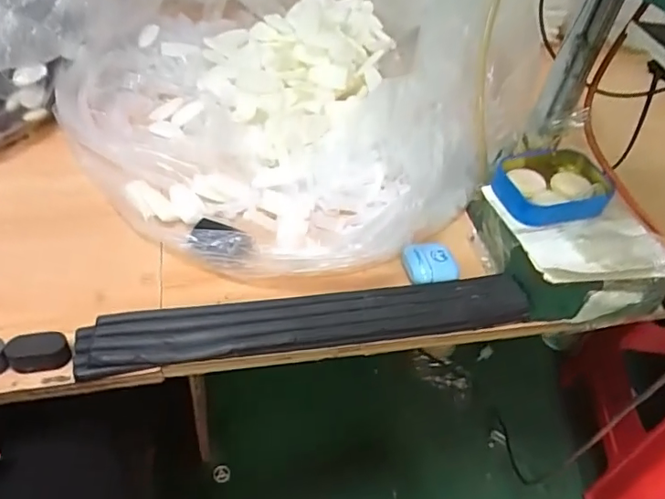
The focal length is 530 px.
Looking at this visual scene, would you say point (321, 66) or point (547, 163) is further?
point (321, 66)

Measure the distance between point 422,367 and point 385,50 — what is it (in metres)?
0.811

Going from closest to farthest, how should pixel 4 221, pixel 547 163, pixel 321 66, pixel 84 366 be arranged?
pixel 84 366, pixel 4 221, pixel 547 163, pixel 321 66

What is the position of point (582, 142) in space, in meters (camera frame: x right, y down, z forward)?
(0.249, -0.107, 0.528)

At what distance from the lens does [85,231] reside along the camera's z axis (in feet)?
1.525

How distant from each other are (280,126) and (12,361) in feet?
1.138

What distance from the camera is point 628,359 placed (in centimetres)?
123.0

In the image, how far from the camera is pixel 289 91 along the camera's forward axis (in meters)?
0.612

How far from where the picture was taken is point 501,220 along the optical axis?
48.0 cm

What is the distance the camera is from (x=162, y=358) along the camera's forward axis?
36.4cm

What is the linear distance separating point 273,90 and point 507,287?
0.353 m

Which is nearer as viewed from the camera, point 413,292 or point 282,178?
point 413,292

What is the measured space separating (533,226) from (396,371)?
34.00 inches

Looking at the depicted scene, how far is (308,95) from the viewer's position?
0.611 meters

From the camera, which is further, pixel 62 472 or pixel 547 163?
pixel 547 163

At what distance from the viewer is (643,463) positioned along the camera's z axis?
3.093 feet

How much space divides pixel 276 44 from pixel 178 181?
0.266 meters

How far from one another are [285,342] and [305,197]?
18.0 centimetres

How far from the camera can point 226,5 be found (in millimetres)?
851

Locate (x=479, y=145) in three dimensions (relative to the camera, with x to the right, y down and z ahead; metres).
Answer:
(0.158, -0.112, 0.569)

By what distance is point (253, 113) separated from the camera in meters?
0.592

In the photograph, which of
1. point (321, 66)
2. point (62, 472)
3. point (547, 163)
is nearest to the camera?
point (62, 472)

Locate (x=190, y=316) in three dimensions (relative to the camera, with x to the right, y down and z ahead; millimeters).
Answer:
(-105, 50, 387)
